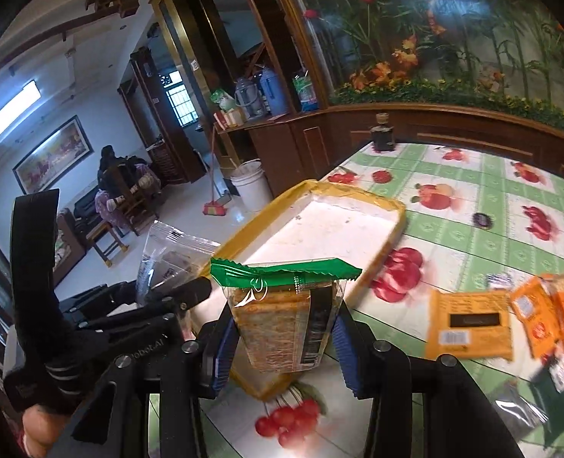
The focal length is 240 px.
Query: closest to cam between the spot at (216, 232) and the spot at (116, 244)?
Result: The spot at (216, 232)
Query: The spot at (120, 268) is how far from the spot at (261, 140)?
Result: 203 centimeters
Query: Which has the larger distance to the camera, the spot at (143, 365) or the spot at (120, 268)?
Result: The spot at (120, 268)
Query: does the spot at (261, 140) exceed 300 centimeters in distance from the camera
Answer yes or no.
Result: No
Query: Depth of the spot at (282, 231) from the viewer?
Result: 38 centimeters
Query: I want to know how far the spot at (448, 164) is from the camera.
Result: 39 centimeters
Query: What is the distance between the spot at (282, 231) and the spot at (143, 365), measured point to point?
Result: 32 centimeters
